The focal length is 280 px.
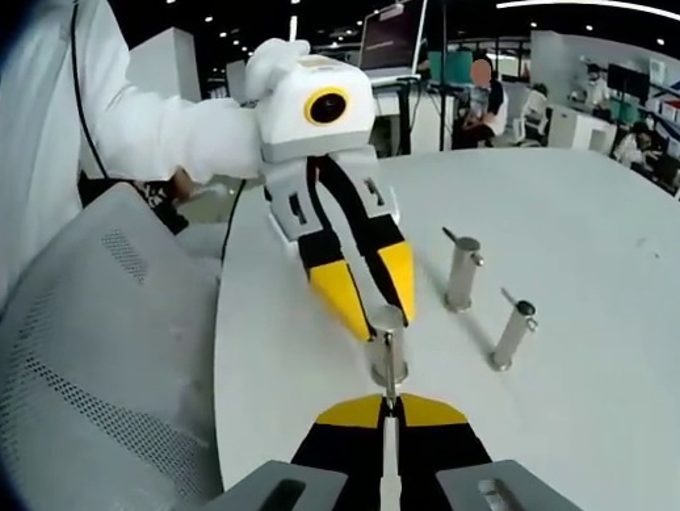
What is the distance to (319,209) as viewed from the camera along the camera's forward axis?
0.18m

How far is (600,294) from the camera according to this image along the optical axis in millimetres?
193

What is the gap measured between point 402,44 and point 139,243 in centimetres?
70.8

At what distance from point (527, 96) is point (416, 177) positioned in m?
2.72

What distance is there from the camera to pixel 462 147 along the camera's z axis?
201.9cm

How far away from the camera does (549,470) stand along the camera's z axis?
0.311 ft

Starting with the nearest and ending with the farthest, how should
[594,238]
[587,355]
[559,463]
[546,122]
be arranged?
1. [559,463]
2. [587,355]
3. [594,238]
4. [546,122]

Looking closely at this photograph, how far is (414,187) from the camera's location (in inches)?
16.93

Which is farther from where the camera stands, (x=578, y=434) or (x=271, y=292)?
(x=271, y=292)

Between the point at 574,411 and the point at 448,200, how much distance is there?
0.33 meters

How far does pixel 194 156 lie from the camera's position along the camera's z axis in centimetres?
23.1

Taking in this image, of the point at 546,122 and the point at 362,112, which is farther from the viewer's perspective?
the point at 546,122

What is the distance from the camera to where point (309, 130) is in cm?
16.1

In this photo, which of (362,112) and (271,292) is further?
(271,292)

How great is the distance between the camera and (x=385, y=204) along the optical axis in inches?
7.05

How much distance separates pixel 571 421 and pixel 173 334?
1.095 ft

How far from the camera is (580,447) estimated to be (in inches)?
3.82

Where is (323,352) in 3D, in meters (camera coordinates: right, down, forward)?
(-0.014, 0.075, 0.207)

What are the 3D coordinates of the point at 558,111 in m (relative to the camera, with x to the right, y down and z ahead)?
(2.354, -1.705, 2.095)

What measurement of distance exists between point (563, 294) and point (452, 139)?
7.101ft

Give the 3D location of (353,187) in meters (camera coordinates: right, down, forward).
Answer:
(0.009, -0.046, 0.184)

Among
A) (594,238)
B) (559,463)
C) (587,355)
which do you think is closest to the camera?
(559,463)

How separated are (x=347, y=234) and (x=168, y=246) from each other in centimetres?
21.1
